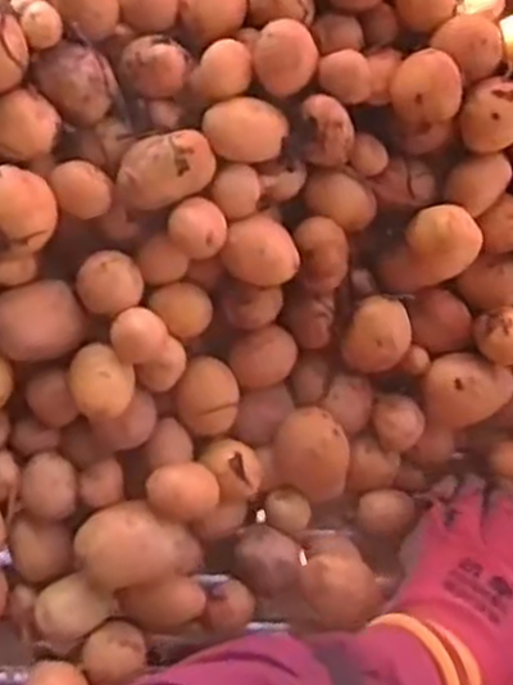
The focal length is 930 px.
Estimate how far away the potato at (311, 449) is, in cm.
62.2
